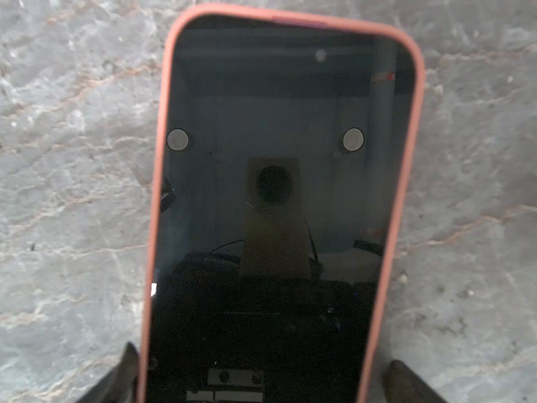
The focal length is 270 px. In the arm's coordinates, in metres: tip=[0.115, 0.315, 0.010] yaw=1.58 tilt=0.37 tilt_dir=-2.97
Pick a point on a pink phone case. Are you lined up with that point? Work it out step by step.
Pink phone case: at (401, 186)
Where the gripper would land: (260, 372)
Error right in the image ≈ 0.048 m
Error up in the image ≈ 0.061 m
Image right, in the arm's axes = (cos(yaw), sin(yaw)) = (cos(1.58), sin(1.58)) = (-0.009, 1.000)
Image up, in the arm's axes = (-sin(yaw), cos(yaw)) = (-1.000, -0.009)
Move = error right × image right + error up × image up = 0.048 × (-0.009, 1.000) + 0.061 × (-1.000, -0.009) = (-0.061, 0.047) m
New position = tip + move = (0.115, 0.315) + (-0.061, 0.047) = (0.054, 0.362) m
Distance to move = √((-0.061)² + 0.047²) = 0.077 m
Lined up (within 0.02 m)? 0.077 ≥ 0.02, so no
